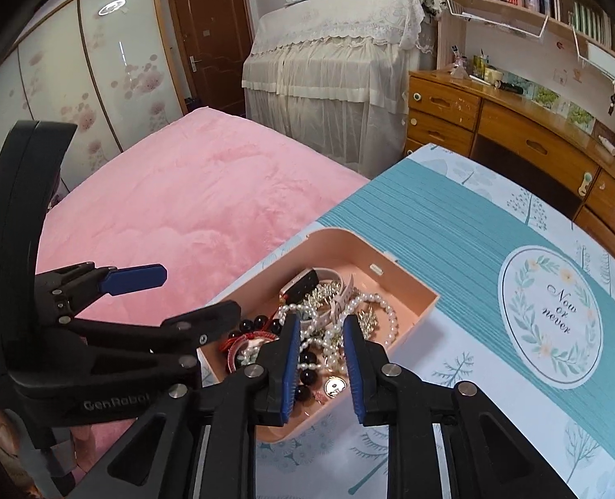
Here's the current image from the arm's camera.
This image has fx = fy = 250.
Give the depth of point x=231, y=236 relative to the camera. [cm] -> 54.0
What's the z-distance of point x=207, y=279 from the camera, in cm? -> 46.9
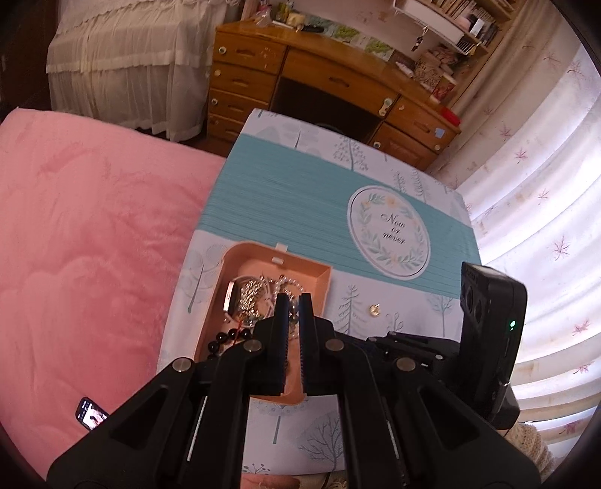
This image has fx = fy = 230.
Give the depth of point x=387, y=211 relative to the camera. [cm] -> 44.8
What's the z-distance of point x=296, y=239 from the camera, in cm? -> 35.7
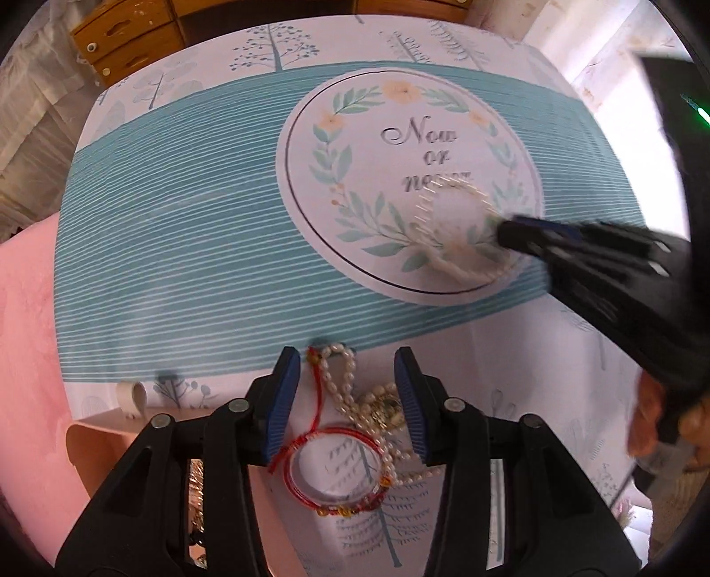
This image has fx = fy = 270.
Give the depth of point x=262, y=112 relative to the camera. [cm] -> 17.3
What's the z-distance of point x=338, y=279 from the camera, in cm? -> 15.3
